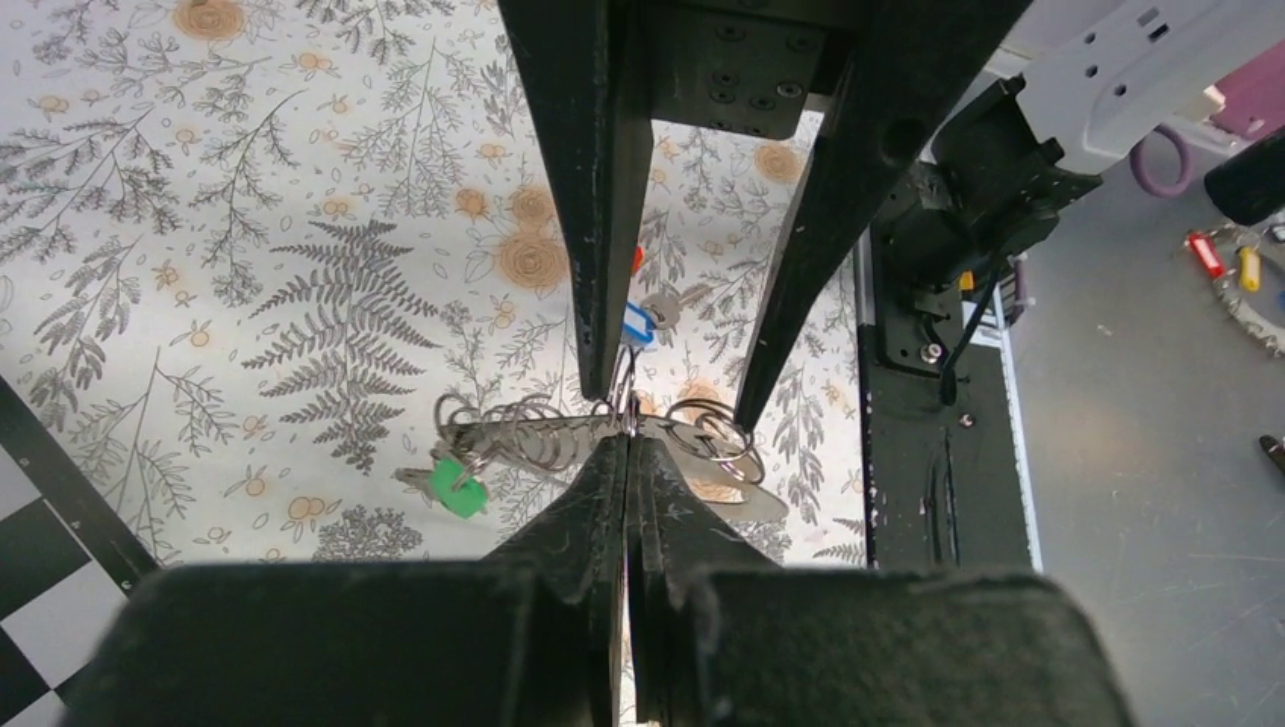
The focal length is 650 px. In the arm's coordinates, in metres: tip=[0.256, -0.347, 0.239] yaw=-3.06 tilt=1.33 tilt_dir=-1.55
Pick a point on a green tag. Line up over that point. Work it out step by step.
Green tag: at (465, 500)
Where the gripper would land: (531, 583)
Offset right in the picture ≈ -0.039 m
Offset up in the picture ≈ 0.039 m
Picture right, in the arm's axes = (cos(yaw), sin(yaw)) = (cos(-3.06), sin(-3.06)) = (-0.997, -0.082)
Picture up, in the arm's axes = (-sin(yaw), cos(yaw)) = (0.082, -0.997)
Move = offset right × picture right + offset up × picture up = -0.039 × (-0.997, -0.082) + 0.039 × (0.082, -0.997) = (0.042, -0.036) m
New position = tip + move = (0.256, -0.347) + (0.042, -0.036) = (0.298, -0.383) m
Length of the move = √(0.042² + (-0.036)²) = 0.055 m
Lined up to begin with (within 0.02 m)? 0.055 ≥ 0.02, so no
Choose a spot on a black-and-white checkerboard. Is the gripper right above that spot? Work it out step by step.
Black-and-white checkerboard: at (68, 571)
Where the gripper would land: (531, 583)
Offset right in the picture ≈ -0.198 m
Offset up in the picture ≈ -0.007 m
Picture right, in the arm's axes = (cos(yaw), sin(yaw)) = (cos(-3.06), sin(-3.06)) = (-0.997, -0.082)
Picture up, in the arm's axes = (-sin(yaw), cos(yaw)) = (0.082, -0.997)
Move = offset right × picture right + offset up × picture up = -0.198 × (-0.997, -0.082) + (-0.007) × (0.082, -0.997) = (0.197, 0.023) m
New position = tip + move = (0.256, -0.347) + (0.197, 0.023) = (0.453, -0.324) m
Length of the move = √(0.197² + 0.023²) = 0.198 m
Lined up (within 0.02 m)? 0.198 ≥ 0.02, so no
